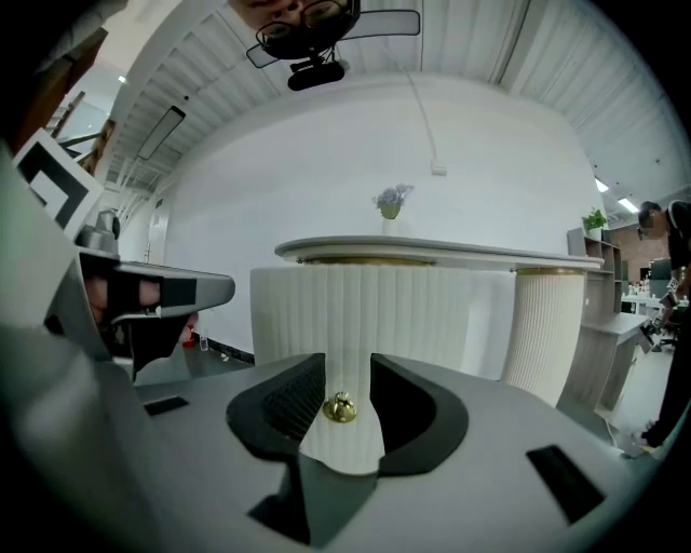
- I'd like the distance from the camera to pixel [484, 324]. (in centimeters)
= 71
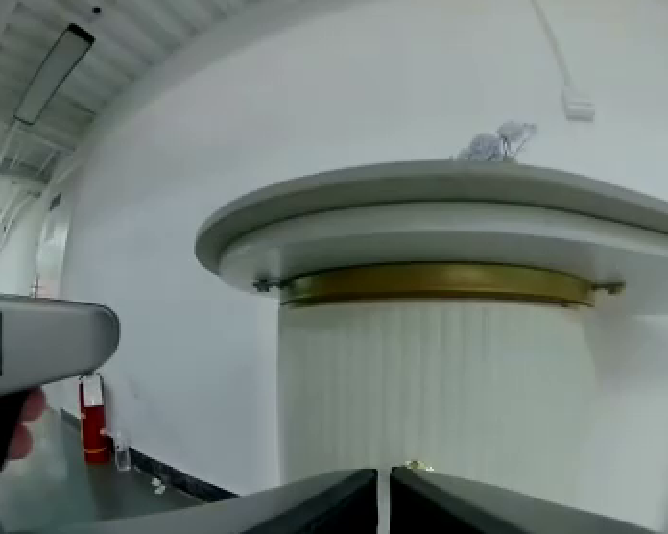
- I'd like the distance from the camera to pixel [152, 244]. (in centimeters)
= 127
